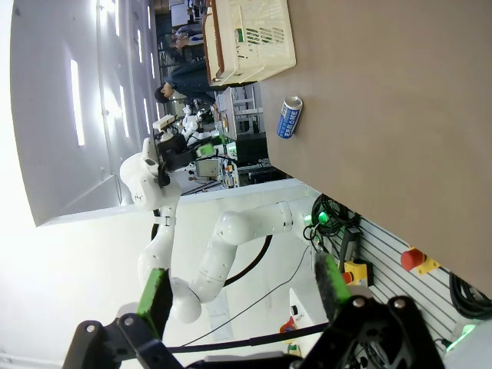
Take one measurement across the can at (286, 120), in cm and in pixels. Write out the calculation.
Real span ≈ 12.9 cm
Opposite edges: (281, 138), (295, 96)
Span in the image = √((295 - 281)² + (138 - 96)²) = 44 px
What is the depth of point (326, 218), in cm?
91.8
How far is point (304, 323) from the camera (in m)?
1.080
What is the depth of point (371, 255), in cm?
72.4
